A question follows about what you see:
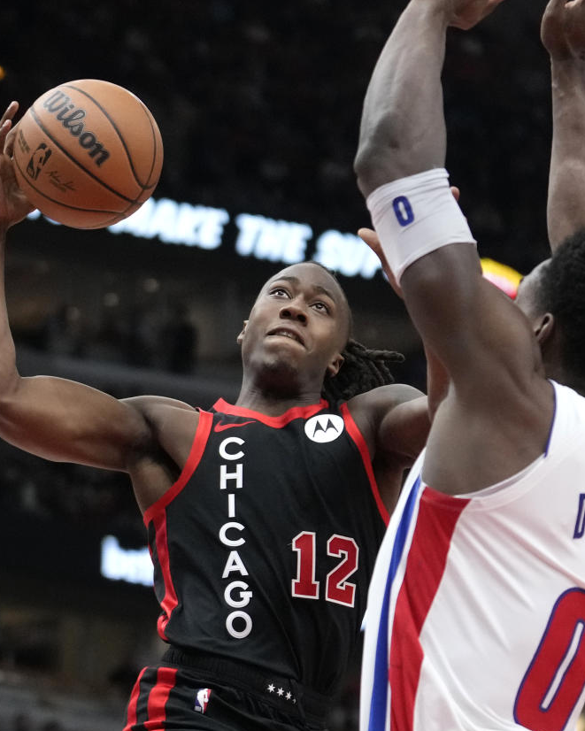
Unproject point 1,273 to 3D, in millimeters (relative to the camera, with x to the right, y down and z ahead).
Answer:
(-816, -257, 4209)

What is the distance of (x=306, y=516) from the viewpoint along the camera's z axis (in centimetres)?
407

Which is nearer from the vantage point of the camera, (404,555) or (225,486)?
(404,555)

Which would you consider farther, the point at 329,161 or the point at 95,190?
the point at 329,161

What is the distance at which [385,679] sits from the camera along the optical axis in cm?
268

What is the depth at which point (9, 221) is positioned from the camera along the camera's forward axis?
422 cm

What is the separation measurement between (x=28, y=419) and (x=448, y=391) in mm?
1613

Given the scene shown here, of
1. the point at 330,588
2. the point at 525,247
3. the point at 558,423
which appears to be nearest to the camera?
the point at 558,423

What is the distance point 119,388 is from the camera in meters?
18.2

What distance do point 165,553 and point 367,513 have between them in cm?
56

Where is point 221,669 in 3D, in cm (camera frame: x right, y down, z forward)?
(-18, 79, 392)

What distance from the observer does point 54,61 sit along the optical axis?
18929 mm

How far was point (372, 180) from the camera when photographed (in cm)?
264

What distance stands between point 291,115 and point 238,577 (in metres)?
16.7

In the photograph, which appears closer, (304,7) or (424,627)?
(424,627)

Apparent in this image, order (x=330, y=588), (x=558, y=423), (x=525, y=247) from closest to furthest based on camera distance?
(x=558, y=423) < (x=330, y=588) < (x=525, y=247)

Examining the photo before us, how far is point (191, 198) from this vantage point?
18.3 meters

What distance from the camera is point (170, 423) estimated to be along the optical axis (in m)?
4.24

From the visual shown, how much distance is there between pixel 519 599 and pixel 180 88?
17.7 metres

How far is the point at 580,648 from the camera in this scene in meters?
2.69

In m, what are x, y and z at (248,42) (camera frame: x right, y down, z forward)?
(-0.61, -4.43, 20.40)

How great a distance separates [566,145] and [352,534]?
1.25 m

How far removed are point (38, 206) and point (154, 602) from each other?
13729mm
